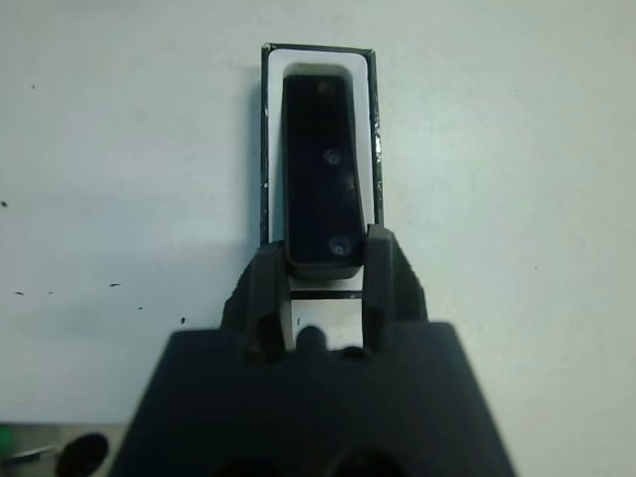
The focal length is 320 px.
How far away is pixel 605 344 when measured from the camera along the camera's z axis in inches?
6.17

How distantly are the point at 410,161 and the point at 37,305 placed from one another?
0.17 m

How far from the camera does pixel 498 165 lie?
169 mm

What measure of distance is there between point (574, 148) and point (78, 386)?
0.26 meters

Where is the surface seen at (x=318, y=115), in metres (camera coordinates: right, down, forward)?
(0.000, -0.050, 0.136)

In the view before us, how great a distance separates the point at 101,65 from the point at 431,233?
17.3 centimetres

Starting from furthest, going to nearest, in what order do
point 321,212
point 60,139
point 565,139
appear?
point 565,139
point 60,139
point 321,212

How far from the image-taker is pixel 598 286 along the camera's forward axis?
0.533 feet

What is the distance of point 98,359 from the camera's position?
0.419 feet

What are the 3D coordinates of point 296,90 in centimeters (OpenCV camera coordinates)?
(-0.9, -6.2, 13.9)

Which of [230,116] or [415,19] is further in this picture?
[415,19]

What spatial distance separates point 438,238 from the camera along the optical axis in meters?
0.16

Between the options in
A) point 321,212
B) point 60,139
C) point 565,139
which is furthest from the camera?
point 565,139

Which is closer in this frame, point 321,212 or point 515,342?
point 321,212

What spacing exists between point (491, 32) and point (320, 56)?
0.364 feet

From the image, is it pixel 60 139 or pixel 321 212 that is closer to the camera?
pixel 321 212

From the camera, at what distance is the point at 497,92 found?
0.18m

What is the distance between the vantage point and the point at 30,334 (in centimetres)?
12.6

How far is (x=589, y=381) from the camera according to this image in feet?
0.50

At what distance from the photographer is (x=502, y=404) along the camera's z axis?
145 millimetres

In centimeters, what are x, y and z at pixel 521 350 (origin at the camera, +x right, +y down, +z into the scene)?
(9.7, 5.3, 15.1)

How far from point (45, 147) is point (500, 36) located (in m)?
0.24

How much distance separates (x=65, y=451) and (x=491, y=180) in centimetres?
22.0
